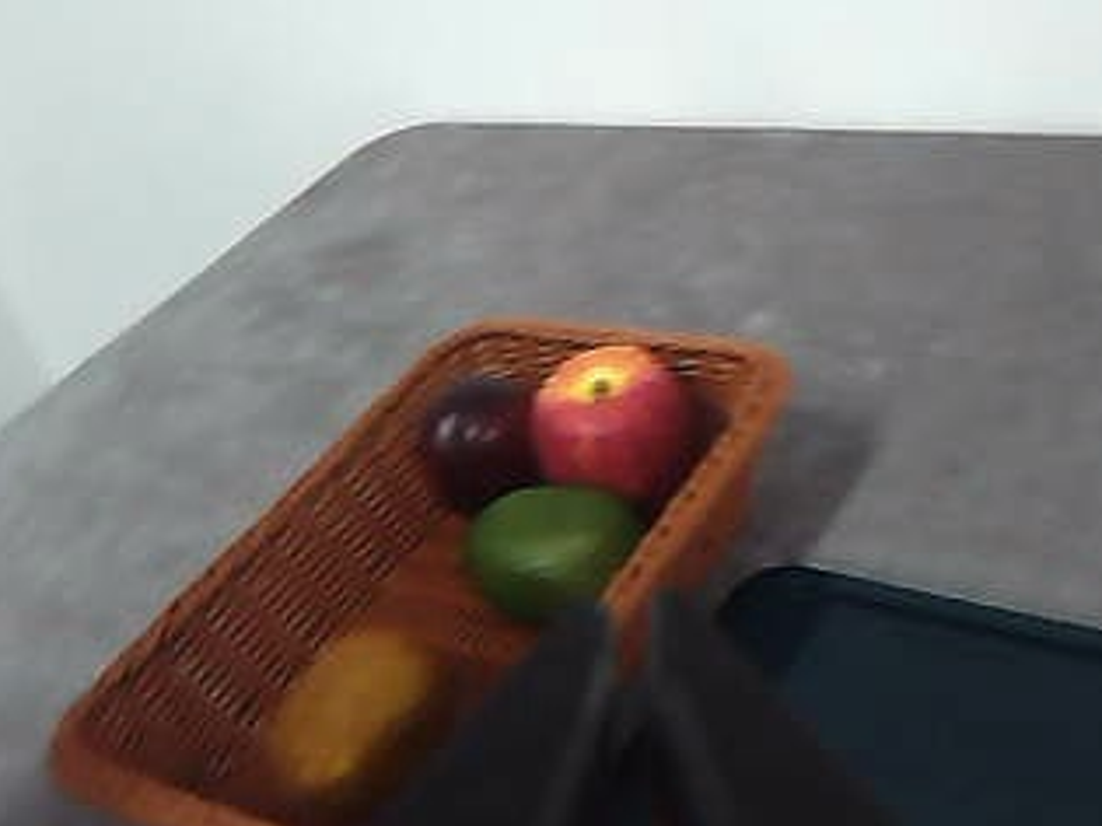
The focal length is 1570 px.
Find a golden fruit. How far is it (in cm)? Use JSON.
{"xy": [355, 712], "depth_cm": 56.1}
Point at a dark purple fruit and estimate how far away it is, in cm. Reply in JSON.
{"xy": [484, 442], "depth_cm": 67.3}
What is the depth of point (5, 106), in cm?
141.9
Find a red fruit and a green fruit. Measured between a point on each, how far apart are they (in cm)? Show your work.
Red fruit: pixel (613, 425), depth ≈ 63.8 cm
Green fruit: pixel (554, 547), depth ≈ 60.7 cm
Gap in the image plane ≈ 5.0 cm
Depth gap = 63.8 - 60.7 = 3.1 cm
Straight-line distance = √(gap in the image plane² + depth gap²) = √(5.0² + 3.1²) = 5.9 cm
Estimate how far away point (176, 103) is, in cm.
127.6
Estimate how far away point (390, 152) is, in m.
1.122
